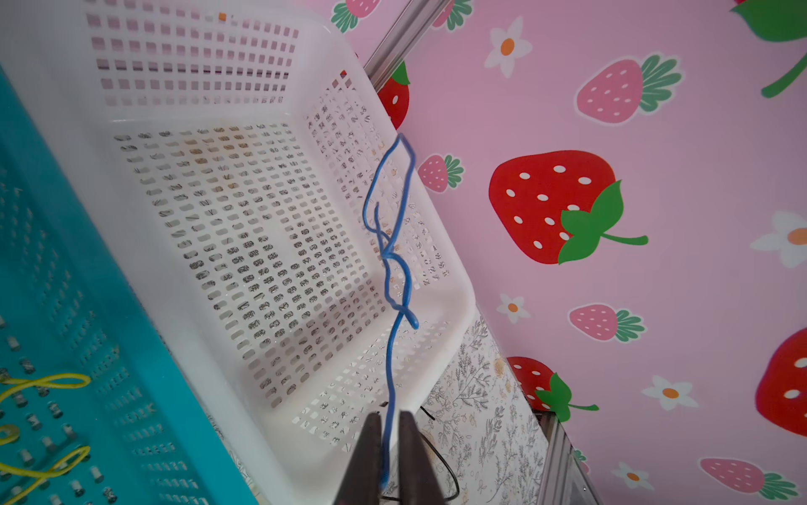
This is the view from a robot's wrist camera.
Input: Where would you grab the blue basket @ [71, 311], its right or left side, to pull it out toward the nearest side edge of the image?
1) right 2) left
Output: 2) left
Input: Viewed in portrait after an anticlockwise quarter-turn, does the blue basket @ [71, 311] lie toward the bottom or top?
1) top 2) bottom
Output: 2) bottom
